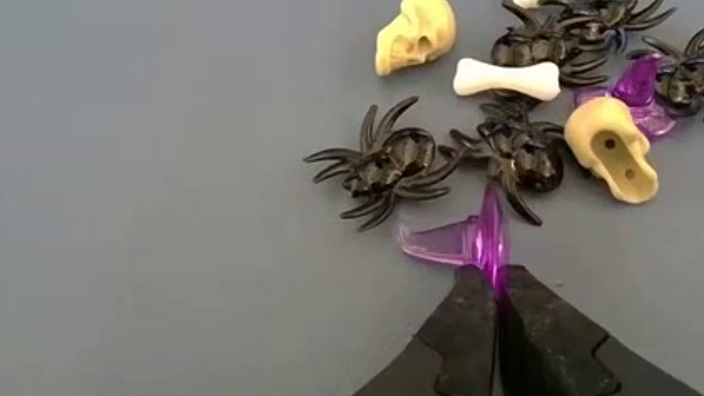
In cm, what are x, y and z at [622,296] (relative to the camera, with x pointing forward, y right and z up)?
(10.4, 5.5, -2.0)

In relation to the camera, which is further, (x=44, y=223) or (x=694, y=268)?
(x=44, y=223)

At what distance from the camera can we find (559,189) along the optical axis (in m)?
0.12

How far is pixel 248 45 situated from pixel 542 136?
0.08 m

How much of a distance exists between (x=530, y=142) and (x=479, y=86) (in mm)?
19

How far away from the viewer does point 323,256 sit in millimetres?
115

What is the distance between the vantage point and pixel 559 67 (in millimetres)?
127

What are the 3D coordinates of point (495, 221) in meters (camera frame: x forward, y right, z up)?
(0.113, 0.031, -0.005)

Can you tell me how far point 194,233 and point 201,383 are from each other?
0.103 feet

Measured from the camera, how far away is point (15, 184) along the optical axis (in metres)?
0.13

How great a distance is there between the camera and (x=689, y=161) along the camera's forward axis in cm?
11.4

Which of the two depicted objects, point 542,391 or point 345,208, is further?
point 345,208

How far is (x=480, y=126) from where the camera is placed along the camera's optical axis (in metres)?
0.12

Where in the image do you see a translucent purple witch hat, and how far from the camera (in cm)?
[460,238], 11.3 cm

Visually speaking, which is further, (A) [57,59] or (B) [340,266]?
(A) [57,59]

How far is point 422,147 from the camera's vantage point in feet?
0.40

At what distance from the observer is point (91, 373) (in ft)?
0.36

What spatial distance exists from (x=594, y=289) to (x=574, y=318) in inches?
1.32
